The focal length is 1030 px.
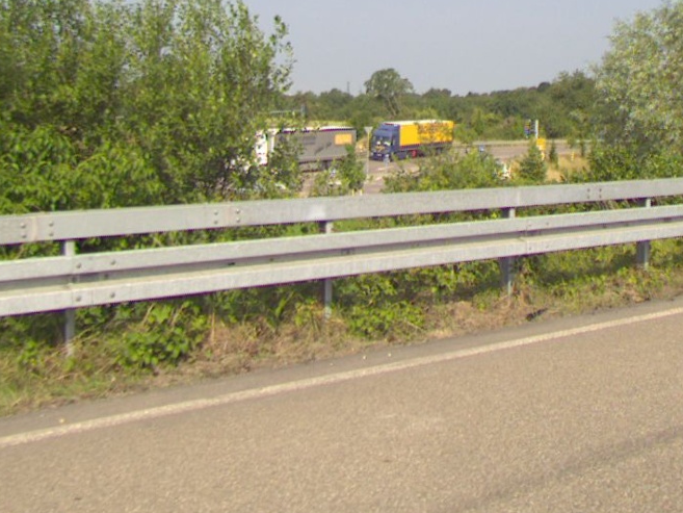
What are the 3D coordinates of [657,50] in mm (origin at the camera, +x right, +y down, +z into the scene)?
(7074, -4416, 22528)

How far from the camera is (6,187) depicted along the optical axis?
30.5 ft

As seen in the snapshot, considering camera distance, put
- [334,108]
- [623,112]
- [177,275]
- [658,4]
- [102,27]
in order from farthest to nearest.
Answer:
1. [623,112]
2. [658,4]
3. [334,108]
4. [102,27]
5. [177,275]

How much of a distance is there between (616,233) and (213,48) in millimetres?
4647

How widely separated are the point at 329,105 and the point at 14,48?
341 cm

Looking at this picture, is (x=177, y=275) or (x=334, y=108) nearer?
(x=177, y=275)

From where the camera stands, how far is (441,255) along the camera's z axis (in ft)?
26.4

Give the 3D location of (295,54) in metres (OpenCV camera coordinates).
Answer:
(-0.51, -2.15, 11.25)

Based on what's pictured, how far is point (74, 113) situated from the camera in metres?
10.8

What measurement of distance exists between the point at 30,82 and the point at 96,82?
30.9 inches

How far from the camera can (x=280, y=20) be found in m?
10.4

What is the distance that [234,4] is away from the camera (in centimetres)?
1082

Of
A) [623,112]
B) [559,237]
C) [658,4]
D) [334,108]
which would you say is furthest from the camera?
[623,112]

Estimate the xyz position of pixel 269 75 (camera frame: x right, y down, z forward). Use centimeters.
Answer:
(-77, -186, 1090)

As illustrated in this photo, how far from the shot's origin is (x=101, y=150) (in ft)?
35.4

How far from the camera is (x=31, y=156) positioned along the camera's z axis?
372 inches

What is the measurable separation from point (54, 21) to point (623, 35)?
16.9m

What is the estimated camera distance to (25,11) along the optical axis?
10.8m

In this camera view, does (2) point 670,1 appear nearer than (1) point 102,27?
No

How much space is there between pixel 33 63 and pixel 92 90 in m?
1.33

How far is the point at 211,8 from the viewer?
10.6 metres

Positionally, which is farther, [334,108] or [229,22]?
[334,108]

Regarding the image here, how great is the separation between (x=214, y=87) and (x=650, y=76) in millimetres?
14827
